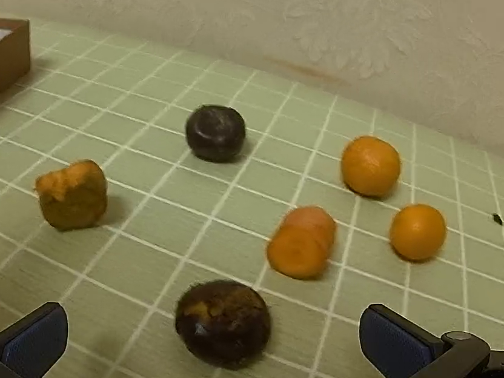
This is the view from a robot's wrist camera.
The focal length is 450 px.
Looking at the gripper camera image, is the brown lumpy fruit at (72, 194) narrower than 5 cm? yes
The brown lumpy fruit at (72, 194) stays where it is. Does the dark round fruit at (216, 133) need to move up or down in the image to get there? down
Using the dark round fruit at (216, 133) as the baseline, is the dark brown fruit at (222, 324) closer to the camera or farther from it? closer
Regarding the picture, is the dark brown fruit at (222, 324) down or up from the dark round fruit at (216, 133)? down
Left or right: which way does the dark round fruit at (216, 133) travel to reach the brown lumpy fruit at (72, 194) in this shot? left
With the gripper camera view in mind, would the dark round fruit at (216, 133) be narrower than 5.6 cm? yes
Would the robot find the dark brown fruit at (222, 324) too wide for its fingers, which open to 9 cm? no
